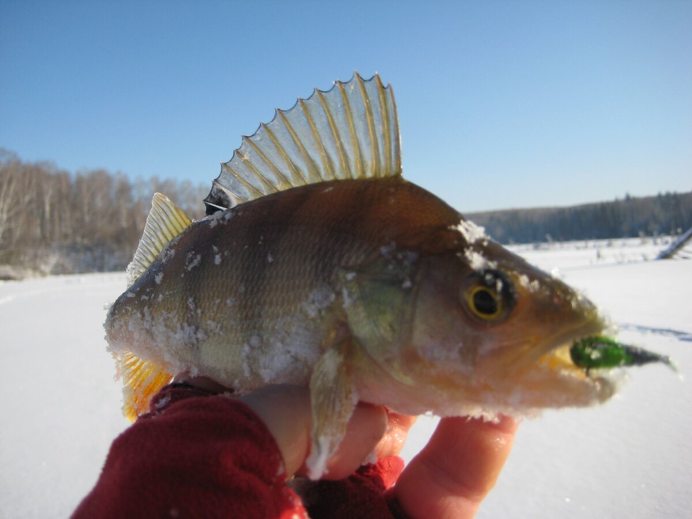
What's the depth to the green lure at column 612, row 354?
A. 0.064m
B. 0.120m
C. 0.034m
B.
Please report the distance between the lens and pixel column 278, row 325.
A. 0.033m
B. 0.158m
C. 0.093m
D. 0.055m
B.
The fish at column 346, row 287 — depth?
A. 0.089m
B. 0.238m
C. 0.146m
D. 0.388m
C.
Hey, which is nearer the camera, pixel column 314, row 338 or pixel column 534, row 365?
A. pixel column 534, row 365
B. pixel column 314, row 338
A.
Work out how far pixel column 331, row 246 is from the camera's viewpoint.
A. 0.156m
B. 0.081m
A.
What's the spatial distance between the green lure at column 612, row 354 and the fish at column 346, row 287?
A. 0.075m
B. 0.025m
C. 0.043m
A.
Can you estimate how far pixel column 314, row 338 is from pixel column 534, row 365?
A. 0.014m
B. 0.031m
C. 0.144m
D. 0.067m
D.
